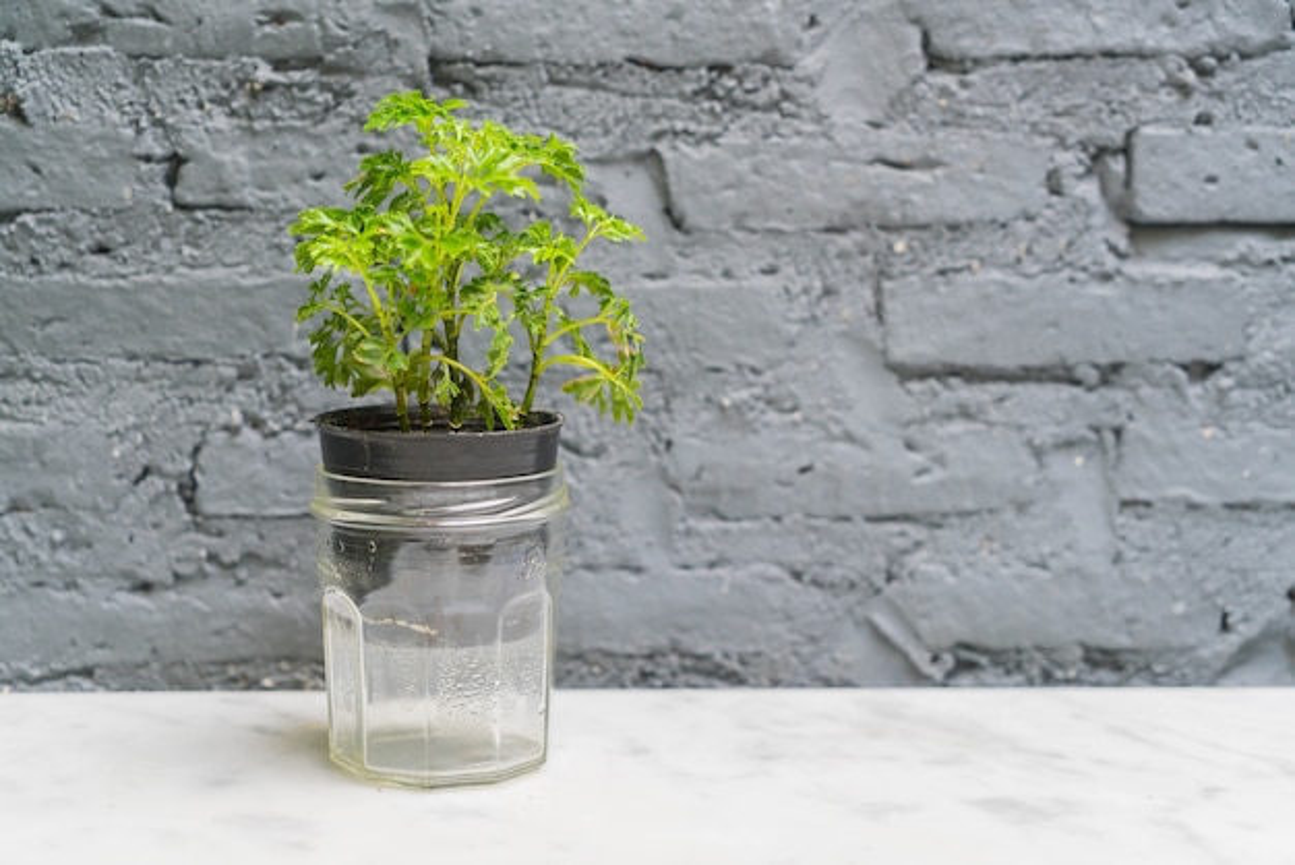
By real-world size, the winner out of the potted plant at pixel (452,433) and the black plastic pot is the potted plant.
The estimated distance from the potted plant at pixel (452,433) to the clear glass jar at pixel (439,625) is 7.5 cm.
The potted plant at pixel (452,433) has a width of 12.1 cm.
